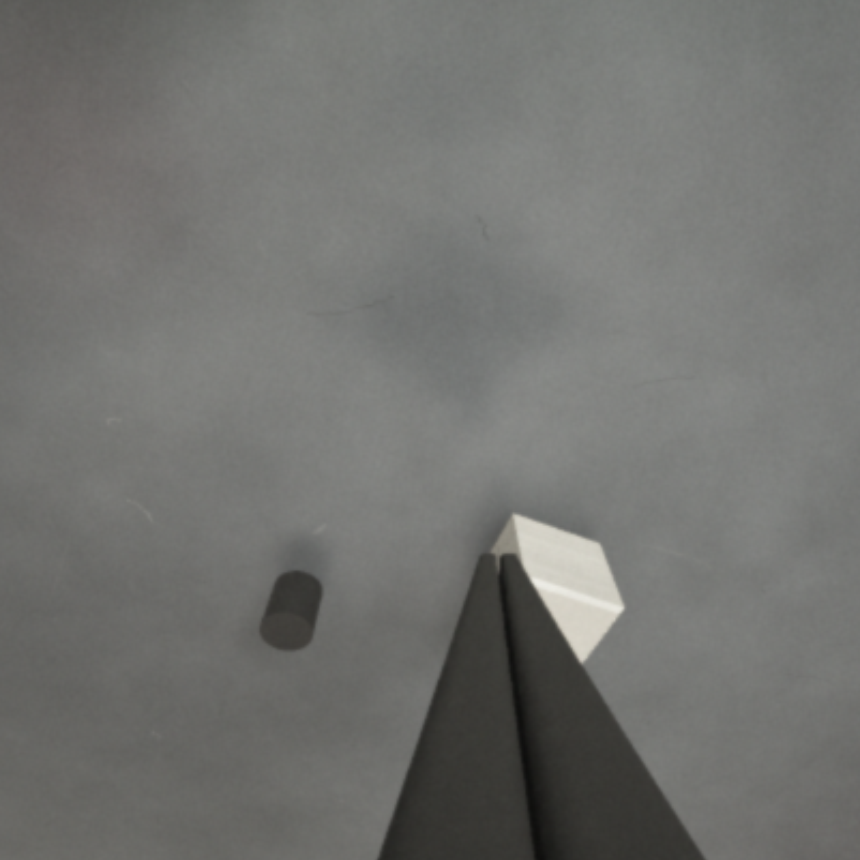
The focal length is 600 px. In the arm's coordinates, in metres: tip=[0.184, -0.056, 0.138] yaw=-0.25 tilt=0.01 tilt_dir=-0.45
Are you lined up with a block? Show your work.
Block: at (565, 580)
Going straight down, the gripper lands at: (482, 475)
Offset right in the picture ≈ 0.020 m
Offset up in the picture ≈ -0.017 m
Picture right, in the arm's axes = (cos(yaw), sin(yaw)) = (cos(-0.25), sin(-0.25)) = (0.969, -0.247)
Picture up, in the arm's axes = (-sin(yaw), cos(yaw)) = (0.247, 0.969)
Move = offset right × picture right + offset up × picture up = 0.020 × (0.969, -0.247) + (-0.017) × (0.247, 0.969) = (0.015, -0.021) m
Goal = tip + move = (0.184, -0.056) + (0.015, -0.021) = (0.199, -0.077) m
Distance to move = √(0.015² + (-0.021)²) = 0.026 m
Lined up (within 0.02 m)? 0.026 ≥ 0.02, so no
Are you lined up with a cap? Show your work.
Cap: at (292, 612)
Going straight down, the gripper lands at: (482, 475)
Offset right in the picture ≈ -0.051 m
Offset up in the picture ≈ -0.032 m
Picture right, in the arm's axes = (cos(yaw), sin(yaw)) = (cos(-0.25), sin(-0.25)) = (0.969, -0.247)
Picture up, in the arm's axes = (-sin(yaw), cos(yaw)) = (0.247, 0.969)
Move = offset right × picture right + offset up × picture up = -0.051 × (0.969, -0.247) + (-0.032) × (0.247, 0.969) = (-0.057, -0.018) m
Goal = tip + move = (0.184, -0.056) + (-0.057, -0.018) = (0.127, -0.074) m
Distance to move = √((-0.057)² + (-0.018)²) = 0.060 m
Lined up (within 0.02 m)? 0.060 ≥ 0.02, so no
